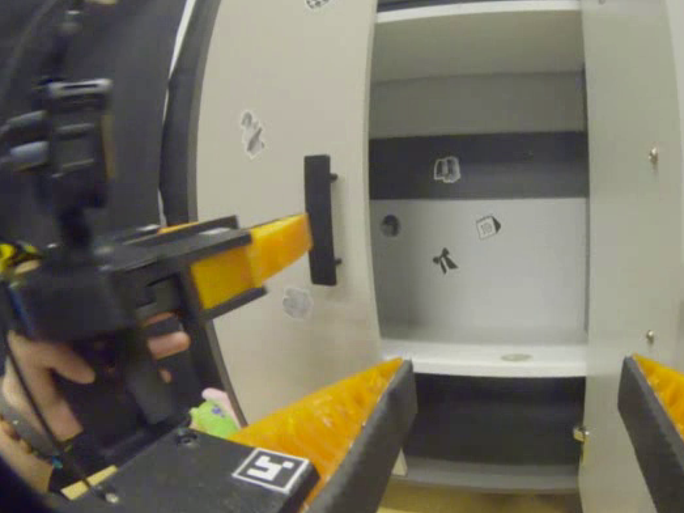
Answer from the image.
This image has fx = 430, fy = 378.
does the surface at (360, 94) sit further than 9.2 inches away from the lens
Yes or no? Yes
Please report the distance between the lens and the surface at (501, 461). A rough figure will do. 22 inches
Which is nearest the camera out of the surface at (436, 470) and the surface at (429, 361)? The surface at (429, 361)
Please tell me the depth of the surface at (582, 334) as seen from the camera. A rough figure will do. 23 inches
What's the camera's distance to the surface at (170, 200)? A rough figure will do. 46 inches
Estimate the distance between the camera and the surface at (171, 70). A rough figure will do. 45 inches
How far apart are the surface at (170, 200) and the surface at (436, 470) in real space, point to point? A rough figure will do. 40 inches
